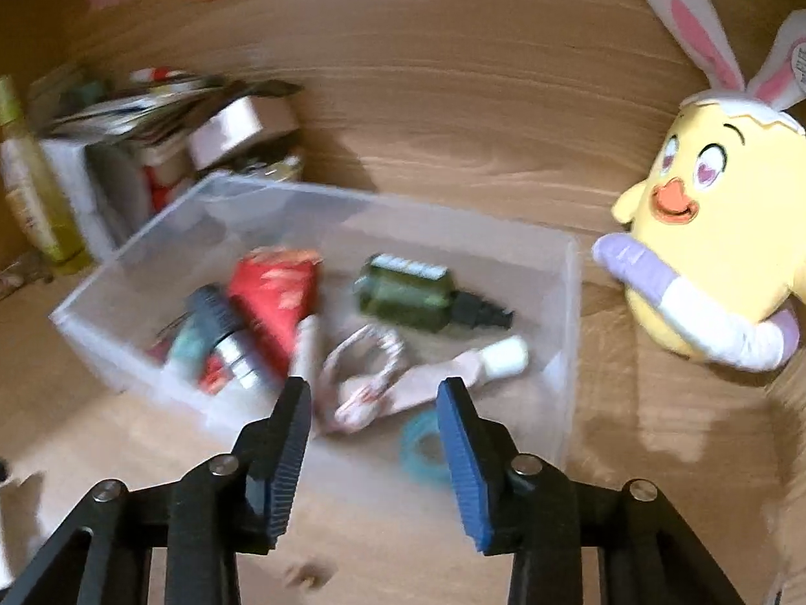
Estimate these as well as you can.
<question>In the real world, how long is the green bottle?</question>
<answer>9.7 centimeters</answer>
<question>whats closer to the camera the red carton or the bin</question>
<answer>the bin</answer>
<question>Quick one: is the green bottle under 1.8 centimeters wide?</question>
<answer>no</answer>
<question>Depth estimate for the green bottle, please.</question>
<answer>23.0 centimeters</answer>
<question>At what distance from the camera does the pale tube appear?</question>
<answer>20.9 centimeters</answer>
